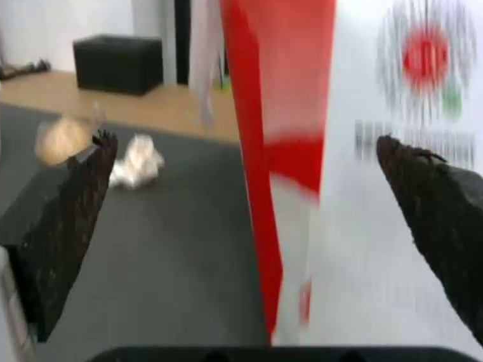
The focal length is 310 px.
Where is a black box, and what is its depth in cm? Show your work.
Location: (112, 63)
Opposite edges: (75, 61), (162, 67)
Size in pixels = sqrt((162 - 75)^2 + (67 - 61)^2) = 87 px
Actual size ≈ 22.6 cm
Depth = focal length * actual size / size in pixels = 310 * 22.6 / 87 = 80.5 cm
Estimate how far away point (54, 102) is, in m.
0.739
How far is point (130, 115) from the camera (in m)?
0.679
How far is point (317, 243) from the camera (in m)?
0.184
